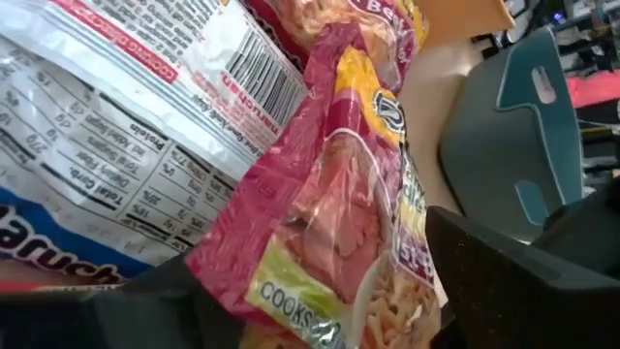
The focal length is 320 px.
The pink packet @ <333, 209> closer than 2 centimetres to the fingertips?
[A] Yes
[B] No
[B]
